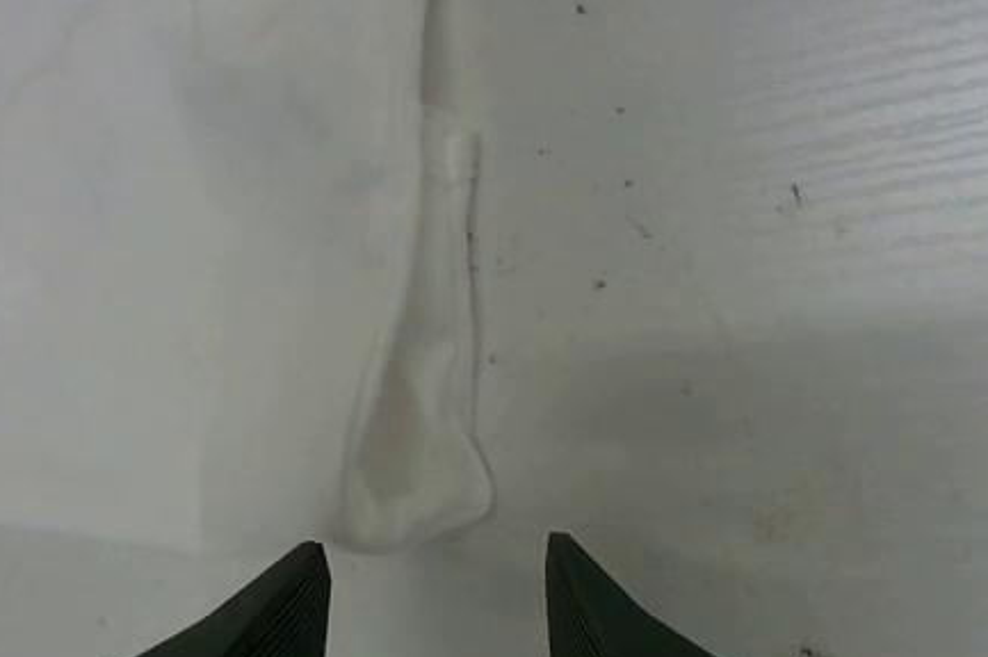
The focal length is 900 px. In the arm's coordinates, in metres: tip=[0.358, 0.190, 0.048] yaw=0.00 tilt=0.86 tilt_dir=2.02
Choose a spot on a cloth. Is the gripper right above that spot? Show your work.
Cloth: at (99, 192)
Going straight down, the gripper lands at: (508, 523)
Gap right in the picture ≈ -0.101 m
Gap up in the picture ≈ 0.071 m
Picture right, in the arm's axes = (cos(yaw), sin(yaw)) = (cos(0.00), sin(0.00)) = (1.000, 0.000)
Picture up, in the arm's axes = (-sin(yaw), cos(yaw)) = (0.000, 1.000)
Move = gap right · picture right + gap up · picture up = -0.101 · (1.000, 0.000) + 0.071 · (0.000, 1.000) = (-0.101, 0.071) m
New position = tip + move = (0.358, 0.190) + (-0.101, 0.071) = (0.257, 0.261) m
Distance to move = √((-0.101)² + 0.071²) = 0.123 m
Lined up (within 0.02 m)? 0.123 ≥ 0.02, so no
